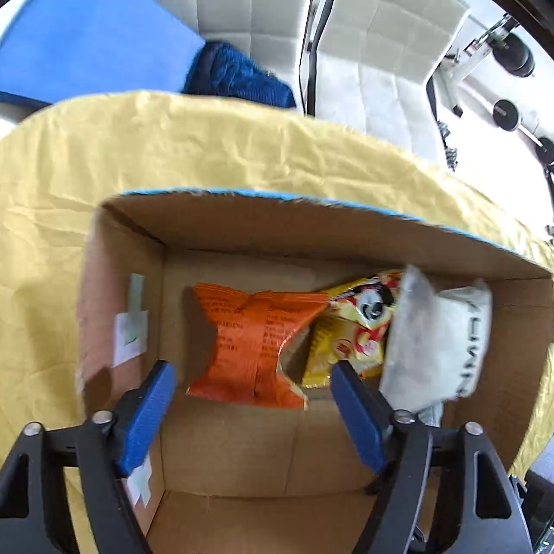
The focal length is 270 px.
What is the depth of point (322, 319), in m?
0.19
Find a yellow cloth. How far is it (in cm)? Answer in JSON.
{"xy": [37, 269], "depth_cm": 18.9}
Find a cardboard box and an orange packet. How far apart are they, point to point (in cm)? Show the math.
Cardboard box: pixel (243, 481), depth ≈ 20.0 cm
Orange packet: pixel (254, 325), depth ≈ 14.9 cm
Difference in the image plane ≈ 15.6 cm
Depth difference = 20.0 - 14.9 = 5.1 cm
Straight-line distance = sqrt(difference in the image plane^2 + depth difference^2) = sqrt(15.6^2 + 5.1^2) = 16.4 cm
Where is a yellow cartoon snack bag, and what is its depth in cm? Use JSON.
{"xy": [350, 331], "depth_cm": 17.0}
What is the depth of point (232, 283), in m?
0.20
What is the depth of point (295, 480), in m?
0.20
